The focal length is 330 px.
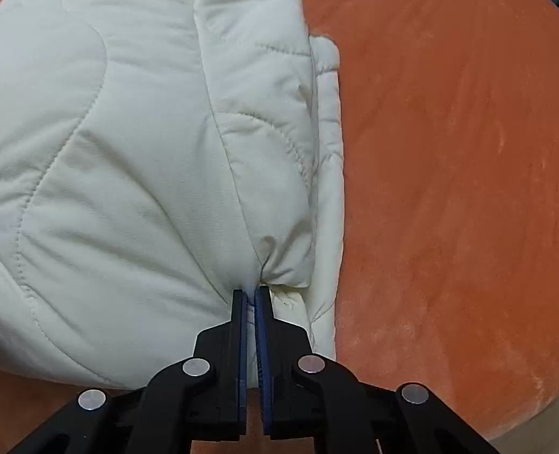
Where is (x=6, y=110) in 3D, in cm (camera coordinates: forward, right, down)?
(10.0, -11.5, -5.0)

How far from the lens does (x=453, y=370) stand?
156 mm

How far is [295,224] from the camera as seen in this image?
12.3 cm

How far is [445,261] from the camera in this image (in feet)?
0.588

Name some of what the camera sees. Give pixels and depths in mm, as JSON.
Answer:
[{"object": "jacket", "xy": [95, 116], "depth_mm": 101}]

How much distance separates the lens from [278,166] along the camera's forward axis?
12.1 centimetres

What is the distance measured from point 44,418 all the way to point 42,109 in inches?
6.51

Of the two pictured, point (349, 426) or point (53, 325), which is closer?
point (349, 426)

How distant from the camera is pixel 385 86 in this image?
9.22 inches

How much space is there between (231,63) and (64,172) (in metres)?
0.078

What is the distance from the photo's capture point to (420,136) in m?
0.214

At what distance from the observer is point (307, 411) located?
0.068 metres

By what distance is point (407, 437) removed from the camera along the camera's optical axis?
2.23 inches

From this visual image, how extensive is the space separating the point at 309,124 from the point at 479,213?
139mm

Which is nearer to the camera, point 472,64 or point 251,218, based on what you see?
point 251,218

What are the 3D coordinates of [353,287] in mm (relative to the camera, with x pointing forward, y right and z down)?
(173, 40, 32)

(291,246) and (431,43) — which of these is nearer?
(291,246)

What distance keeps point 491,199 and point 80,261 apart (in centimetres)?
24.0
